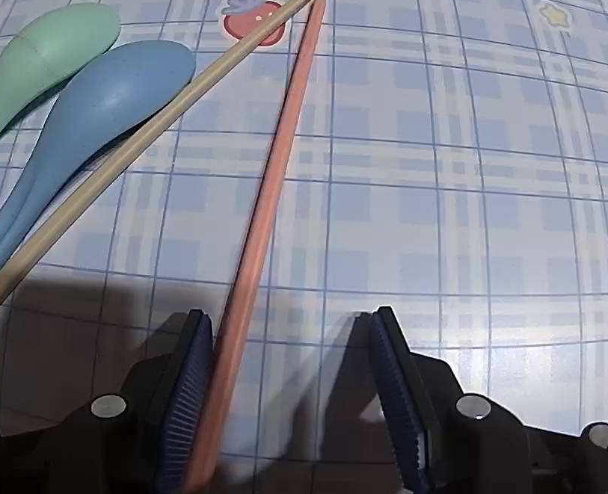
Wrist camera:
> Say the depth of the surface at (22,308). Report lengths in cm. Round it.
13 cm
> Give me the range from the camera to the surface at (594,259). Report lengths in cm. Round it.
14 cm
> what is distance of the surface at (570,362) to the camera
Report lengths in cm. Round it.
13 cm
